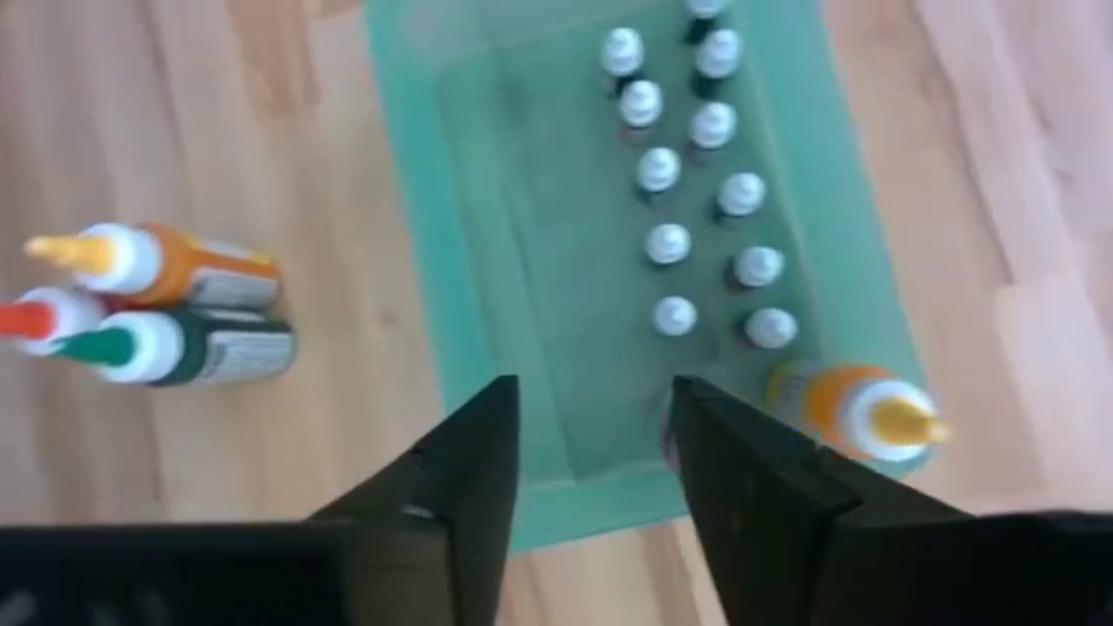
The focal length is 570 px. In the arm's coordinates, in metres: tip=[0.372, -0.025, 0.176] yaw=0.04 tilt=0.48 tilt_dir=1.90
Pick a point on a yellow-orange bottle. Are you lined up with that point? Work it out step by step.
Yellow-orange bottle: at (148, 263)
Where the gripper would land: (627, 379)
Gap right in the picture ≈ -0.188 m
Gap up in the picture ≈ 0.048 m
Picture right, in the arm's axes = (cos(yaw), sin(yaw)) = (cos(0.04), sin(0.04)) = (0.999, 0.040)
Picture up, in the arm's axes = (-sin(yaw), cos(yaw)) = (-0.040, 0.999)
Move = gap right × picture right + gap up × picture up = -0.188 × (0.999, 0.040) + 0.048 × (-0.040, 0.999) = (-0.190, 0.040) m
Goal = tip + move = (0.372, -0.025) + (-0.190, 0.040) = (0.182, 0.015) m
Distance to move = √((-0.190)² + 0.040²) = 0.194 m
Lined up (within 0.02 m)? 0.194 ≥ 0.02, so no
